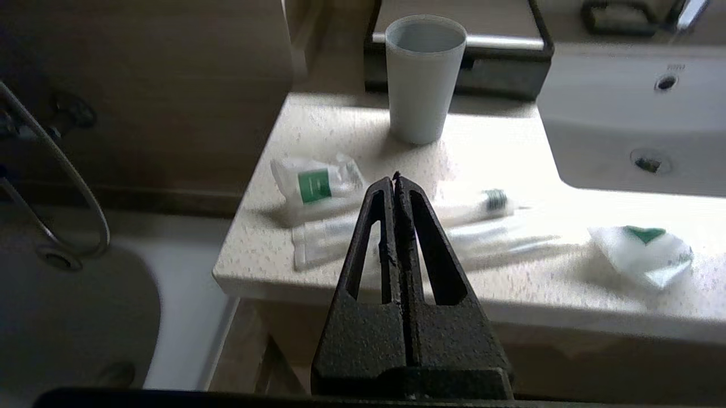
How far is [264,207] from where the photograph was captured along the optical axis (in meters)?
0.36

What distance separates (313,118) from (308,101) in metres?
0.04

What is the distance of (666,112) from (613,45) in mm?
162

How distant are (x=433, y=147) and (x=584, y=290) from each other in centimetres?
20.1

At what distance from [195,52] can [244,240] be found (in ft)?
1.02

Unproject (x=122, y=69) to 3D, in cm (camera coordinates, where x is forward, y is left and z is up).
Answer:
(53.5, 35.1, 20.3)

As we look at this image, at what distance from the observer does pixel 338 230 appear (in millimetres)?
331

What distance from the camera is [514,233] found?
31.9 cm

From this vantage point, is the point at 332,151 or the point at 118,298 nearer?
the point at 332,151

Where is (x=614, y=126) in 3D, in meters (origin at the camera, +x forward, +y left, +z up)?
(0.631, -0.433, 0.143)

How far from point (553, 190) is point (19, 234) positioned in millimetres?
921

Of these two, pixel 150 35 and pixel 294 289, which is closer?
pixel 294 289

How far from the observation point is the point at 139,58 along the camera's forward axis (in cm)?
51.6

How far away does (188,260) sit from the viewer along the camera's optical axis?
2.017ft

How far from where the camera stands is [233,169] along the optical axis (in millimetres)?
672

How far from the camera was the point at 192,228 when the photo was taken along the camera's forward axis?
25.98 inches

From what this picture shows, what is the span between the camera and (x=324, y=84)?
500mm

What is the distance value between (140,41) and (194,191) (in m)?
0.31

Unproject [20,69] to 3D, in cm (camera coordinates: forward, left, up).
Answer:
(56.0, 52.0, 21.2)

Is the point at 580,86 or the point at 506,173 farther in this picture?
the point at 580,86

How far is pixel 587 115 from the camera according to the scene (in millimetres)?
627
